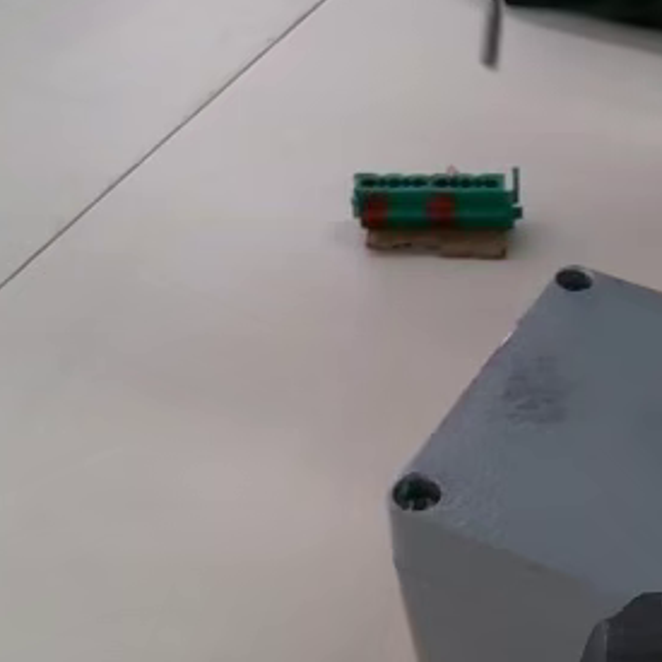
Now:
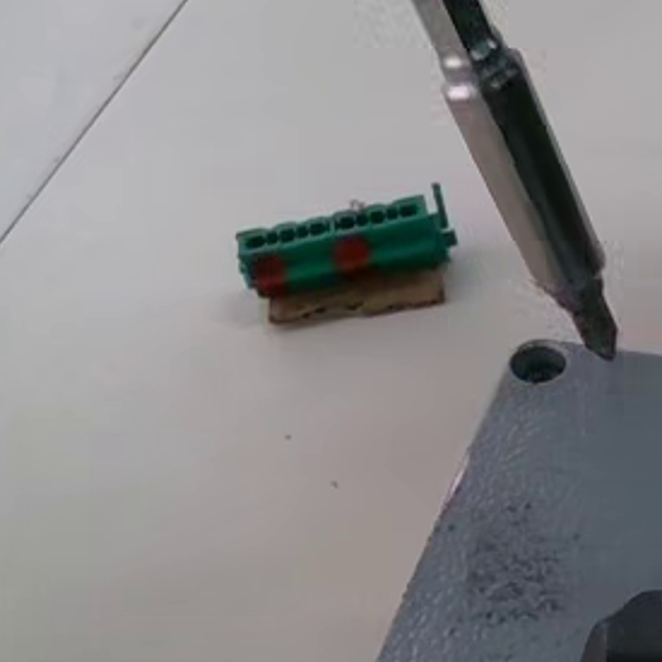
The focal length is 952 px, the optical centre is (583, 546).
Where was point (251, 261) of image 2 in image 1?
[362, 196]
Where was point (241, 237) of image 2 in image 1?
[358, 177]
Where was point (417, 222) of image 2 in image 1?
[495, 194]
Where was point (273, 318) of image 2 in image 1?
[369, 245]
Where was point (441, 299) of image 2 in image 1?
[502, 256]
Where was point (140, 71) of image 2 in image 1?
[290, 38]
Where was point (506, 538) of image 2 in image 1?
[533, 377]
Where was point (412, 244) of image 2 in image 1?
[489, 209]
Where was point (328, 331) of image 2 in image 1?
[410, 261]
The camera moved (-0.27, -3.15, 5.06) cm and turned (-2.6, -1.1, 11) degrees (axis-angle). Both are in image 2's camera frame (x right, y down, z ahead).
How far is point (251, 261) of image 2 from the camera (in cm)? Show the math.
Match in image 1: (362, 196)
Lens distortion: small
Without the rotation = (362, 196) rotated by (2.6, 1.1, -11) degrees = (310, 196)
Shift in y = 196 - 261 = -65 px
Pixels from centre = 196 - 546 = -350 px
Depth = (focal length × move down - pixels from centre × move ahead) / shift = (952 × (-3.15) - (-350) × 5.06) / (-65) = (-2998.8 - (-1771)) / (-65) = -1227.8 / (-65) = 18.9 cm
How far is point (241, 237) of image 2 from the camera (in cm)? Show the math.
Match in image 1: (358, 177)
Lens distortion: small
Without the rotation = (358, 177) rotated by (2.6, 1.1, -11) degrees = (302, 178)
Shift in x = 302 - 241 = 61 px
Pixels from centre = 302 - 583 = -281 px
Depth = (focal length × move right - pixels from centre × move ahead) / shift = (952 × (-0.27) - (-281) × 5.06) / 61 = (-257.04 - (-1421.86)) / 61 = 1164.82 / 61 = 19.1 cm
